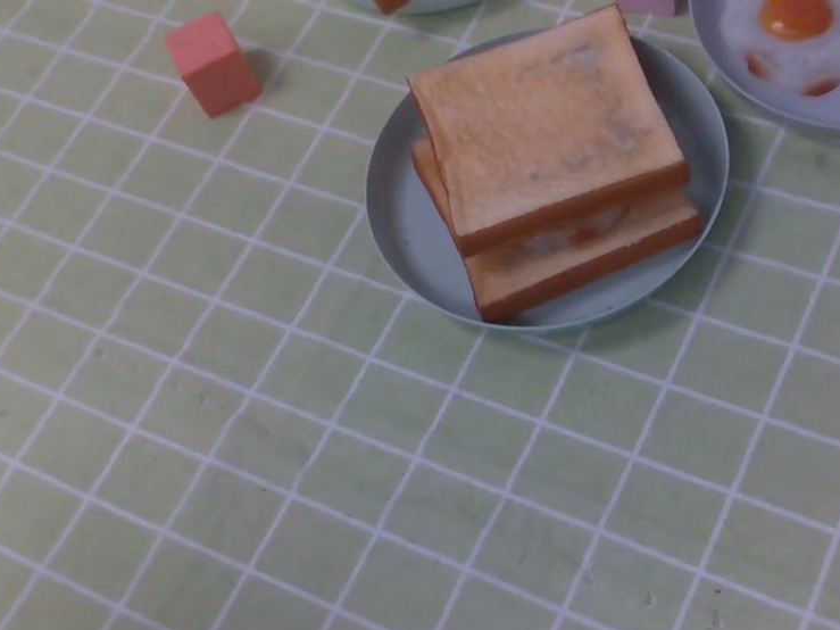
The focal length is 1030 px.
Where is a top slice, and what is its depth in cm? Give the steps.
Position in the image: (552, 138)
Edge pixels: (439, 166), (652, 93)
Size in pixels = sqrt((652 - 439)^2 + (166 - 93)^2) = 225 px
Actual size: about 10.9 cm
Depth = focal length * actual size / size in pixels = 1030 * 10.9 / 225 = 49.9 cm
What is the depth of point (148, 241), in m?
0.573
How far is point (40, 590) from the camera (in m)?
0.495
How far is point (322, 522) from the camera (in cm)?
48.7
